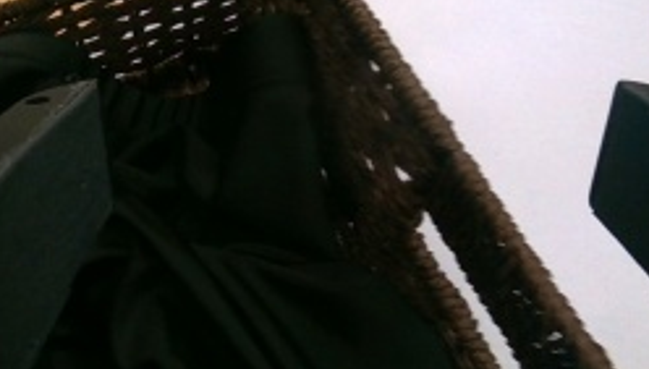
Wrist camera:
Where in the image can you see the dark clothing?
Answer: (260, 346)
